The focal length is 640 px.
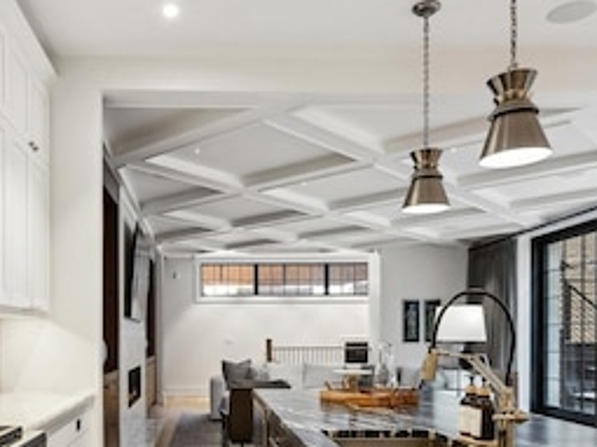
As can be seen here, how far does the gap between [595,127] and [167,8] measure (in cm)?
333

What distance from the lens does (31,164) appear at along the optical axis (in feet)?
11.3

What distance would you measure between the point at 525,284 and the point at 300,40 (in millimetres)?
6654

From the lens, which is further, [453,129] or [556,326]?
[556,326]

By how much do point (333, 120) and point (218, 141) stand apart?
966 mm

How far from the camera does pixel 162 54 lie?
13.5 ft

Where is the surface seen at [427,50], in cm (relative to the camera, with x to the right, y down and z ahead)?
(71, -97, 411)

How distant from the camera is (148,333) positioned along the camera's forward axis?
9833 millimetres

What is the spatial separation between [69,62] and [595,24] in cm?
311

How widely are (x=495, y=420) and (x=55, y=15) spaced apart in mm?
3033

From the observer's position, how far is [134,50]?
13.3 ft

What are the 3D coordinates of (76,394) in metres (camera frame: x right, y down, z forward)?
(-1.33, 1.02, 3.56)

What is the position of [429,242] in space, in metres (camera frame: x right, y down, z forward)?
(2.10, 0.40, 11.26)

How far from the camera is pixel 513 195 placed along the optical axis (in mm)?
7547

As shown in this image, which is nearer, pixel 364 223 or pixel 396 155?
pixel 396 155

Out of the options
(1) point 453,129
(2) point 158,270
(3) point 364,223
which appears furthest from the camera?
(2) point 158,270

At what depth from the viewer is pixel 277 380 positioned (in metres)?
7.30

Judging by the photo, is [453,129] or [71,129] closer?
[71,129]

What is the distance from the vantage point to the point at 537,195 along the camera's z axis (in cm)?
758

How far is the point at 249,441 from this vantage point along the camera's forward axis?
5796 mm

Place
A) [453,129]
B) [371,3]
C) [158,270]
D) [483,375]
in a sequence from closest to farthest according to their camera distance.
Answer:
[483,375], [371,3], [453,129], [158,270]

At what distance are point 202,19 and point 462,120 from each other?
2.34m

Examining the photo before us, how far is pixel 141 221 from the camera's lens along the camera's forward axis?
8.18m
